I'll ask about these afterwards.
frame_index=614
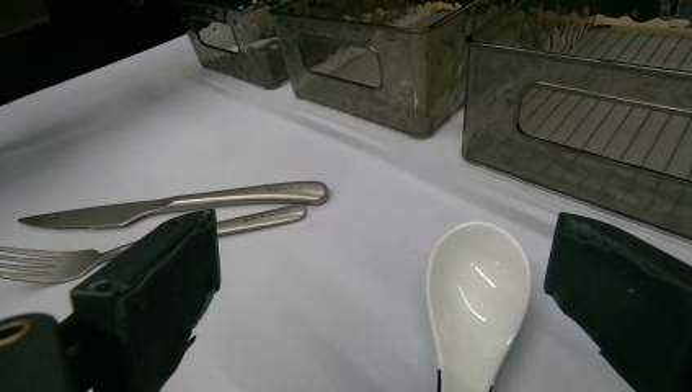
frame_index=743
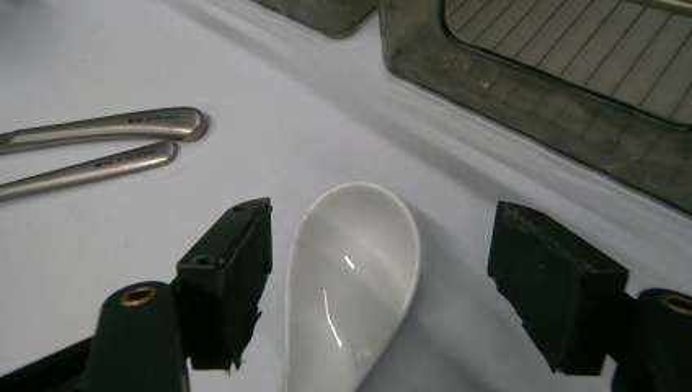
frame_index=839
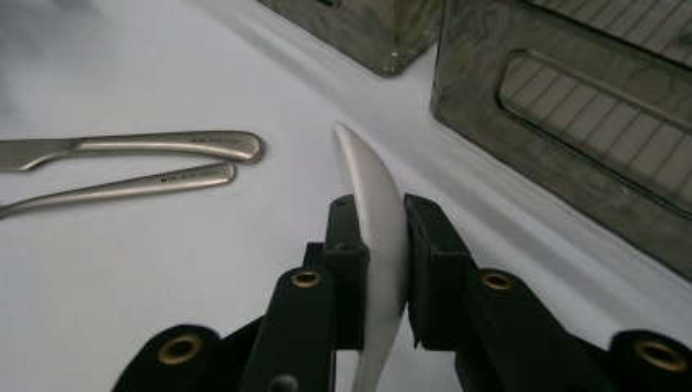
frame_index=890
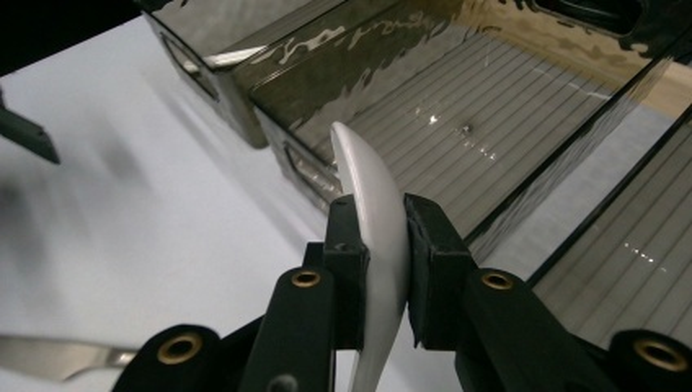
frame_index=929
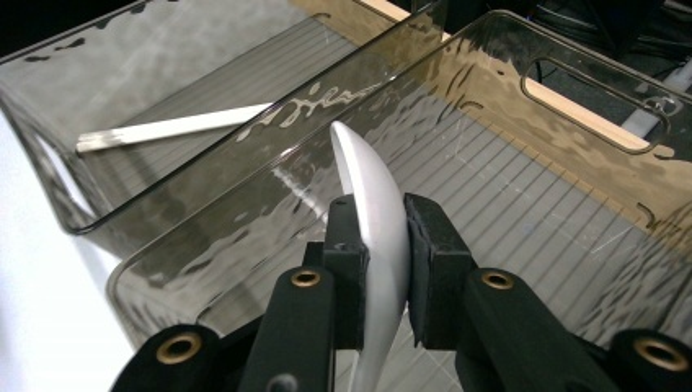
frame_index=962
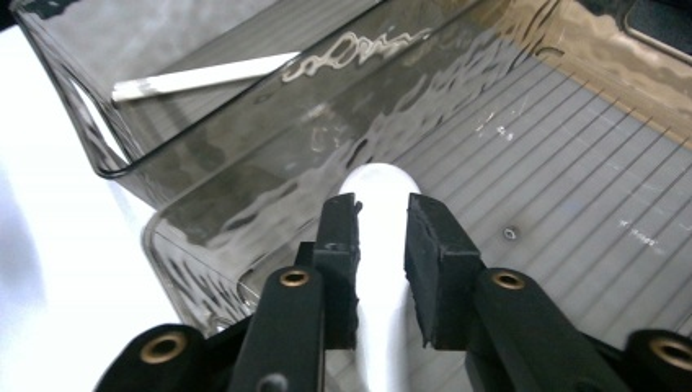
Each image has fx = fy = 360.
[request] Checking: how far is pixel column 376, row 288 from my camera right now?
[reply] The camera is 83 mm from pixel column 376, row 288.
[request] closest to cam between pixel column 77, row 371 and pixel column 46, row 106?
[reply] The nearer one is pixel column 77, row 371.
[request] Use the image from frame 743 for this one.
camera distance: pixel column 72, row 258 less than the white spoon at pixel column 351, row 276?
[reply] nope
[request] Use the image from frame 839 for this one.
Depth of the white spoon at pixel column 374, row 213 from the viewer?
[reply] Approximately 88 mm.
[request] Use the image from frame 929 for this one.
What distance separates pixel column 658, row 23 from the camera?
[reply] Roughly 1370 mm.
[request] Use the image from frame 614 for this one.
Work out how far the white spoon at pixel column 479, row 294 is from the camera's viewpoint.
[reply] It's about 149 mm away.
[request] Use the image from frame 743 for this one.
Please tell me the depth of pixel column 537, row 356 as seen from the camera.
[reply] Close to 102 mm.
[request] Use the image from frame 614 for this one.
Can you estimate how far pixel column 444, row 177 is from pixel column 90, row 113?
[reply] That's roughly 392 mm.
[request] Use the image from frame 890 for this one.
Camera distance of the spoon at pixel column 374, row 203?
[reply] I'd estimate 87 mm.
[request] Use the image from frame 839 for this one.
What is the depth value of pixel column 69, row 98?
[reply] It's roughly 228 mm from the lens.
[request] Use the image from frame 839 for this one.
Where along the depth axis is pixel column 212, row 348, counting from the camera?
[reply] About 56 mm.
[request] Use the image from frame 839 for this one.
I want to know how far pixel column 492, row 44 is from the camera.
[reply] Looks like 129 mm.
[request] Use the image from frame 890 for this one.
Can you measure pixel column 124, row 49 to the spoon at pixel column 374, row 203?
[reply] That's roughly 440 mm.
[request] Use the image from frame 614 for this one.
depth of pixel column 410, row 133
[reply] Its depth is about 254 mm.
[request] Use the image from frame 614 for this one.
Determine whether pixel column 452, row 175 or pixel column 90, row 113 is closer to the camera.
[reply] That's pixel column 452, row 175.
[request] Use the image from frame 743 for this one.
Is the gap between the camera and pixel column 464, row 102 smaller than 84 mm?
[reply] nope
